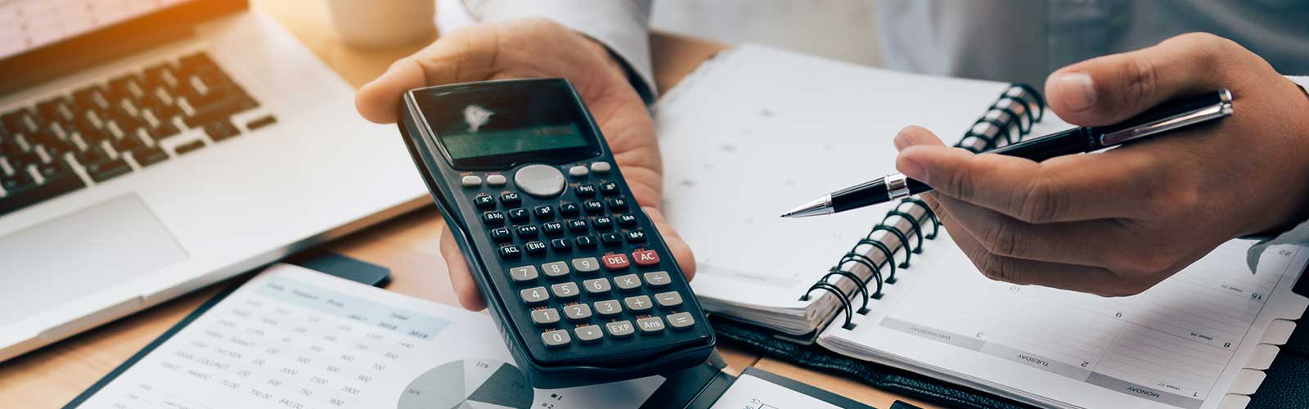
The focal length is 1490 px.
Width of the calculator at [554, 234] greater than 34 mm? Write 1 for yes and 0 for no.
1
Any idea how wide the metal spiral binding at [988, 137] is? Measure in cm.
1.5 cm.
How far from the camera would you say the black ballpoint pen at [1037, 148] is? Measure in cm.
49.7 cm.
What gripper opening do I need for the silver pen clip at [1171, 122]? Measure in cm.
0.4 cm.
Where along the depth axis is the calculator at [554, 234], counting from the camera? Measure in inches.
21.3 in.
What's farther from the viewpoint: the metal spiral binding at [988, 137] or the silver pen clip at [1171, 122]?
The metal spiral binding.
